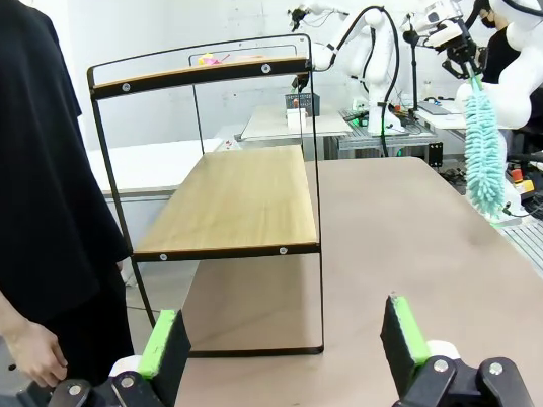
[INFO] sensor-to-shelf at x=225, y=196 distance: 499 mm
[INFO] sensor-to-spot at pixel x=231, y=226 distance: 413 mm
[INFO] sensor-to-spot at pixel x=337, y=297 distance: 529 mm
[INFO] sensor-to-spot at pixel x=39, y=291 distance: 484 mm
